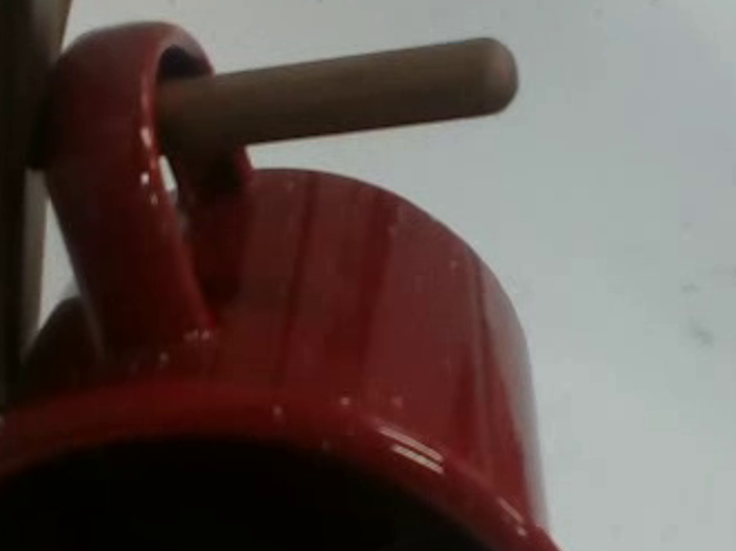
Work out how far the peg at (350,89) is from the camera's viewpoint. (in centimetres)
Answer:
15.8
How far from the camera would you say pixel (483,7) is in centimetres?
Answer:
58.9
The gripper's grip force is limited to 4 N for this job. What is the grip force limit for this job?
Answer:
4 N
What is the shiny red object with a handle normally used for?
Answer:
It is normally used for holding drinks such as coffee or tea.
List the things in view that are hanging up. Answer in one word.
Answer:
Mug
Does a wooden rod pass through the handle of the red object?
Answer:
Yes, a wooden rod passes through its handle.
